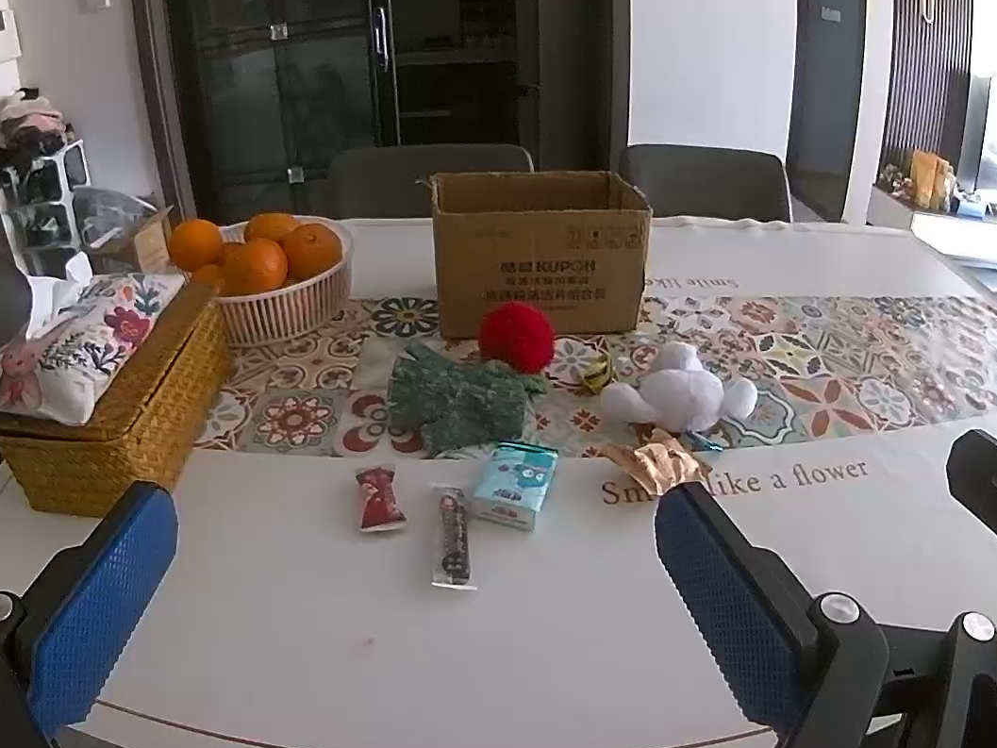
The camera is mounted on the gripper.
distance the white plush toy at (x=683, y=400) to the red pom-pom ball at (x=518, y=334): 169 millimeters.
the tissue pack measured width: 53 millimeters.
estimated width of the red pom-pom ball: 77 millimeters.
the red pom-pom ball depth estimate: 548 millimeters.
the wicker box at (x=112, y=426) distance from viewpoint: 408 millimeters.
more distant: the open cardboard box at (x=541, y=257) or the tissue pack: The open cardboard box.
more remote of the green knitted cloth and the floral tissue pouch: The green knitted cloth.
